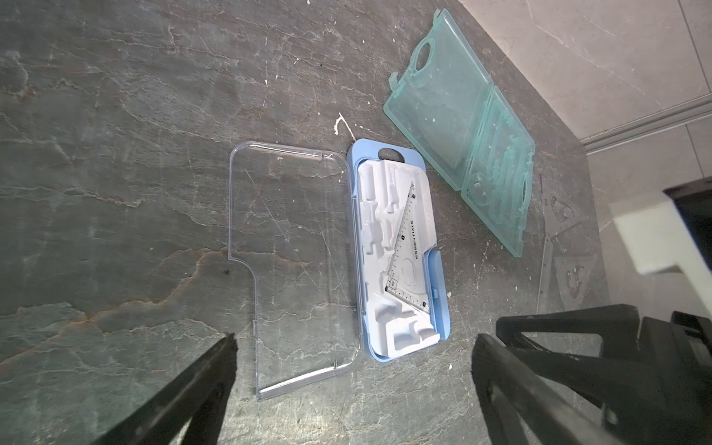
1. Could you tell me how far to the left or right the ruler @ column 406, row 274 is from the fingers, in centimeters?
5.1 to the right
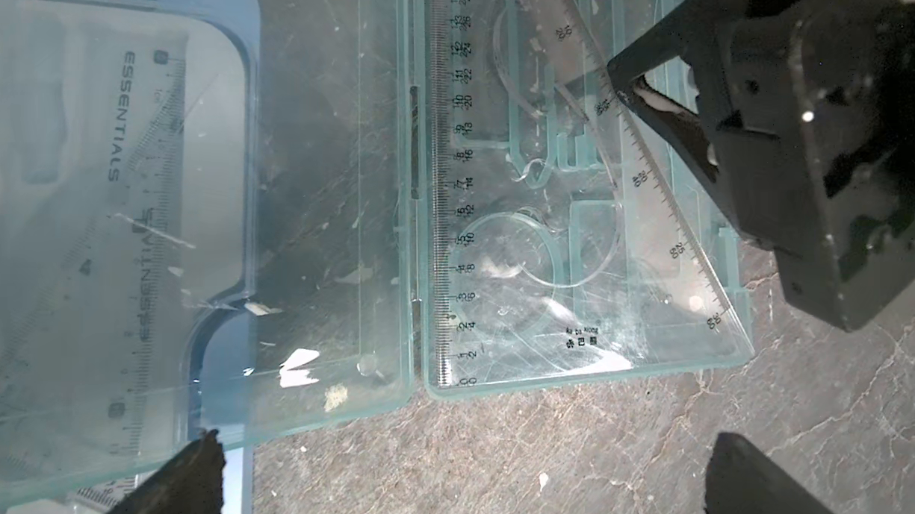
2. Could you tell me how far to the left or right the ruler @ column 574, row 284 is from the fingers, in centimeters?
4.6 to the right
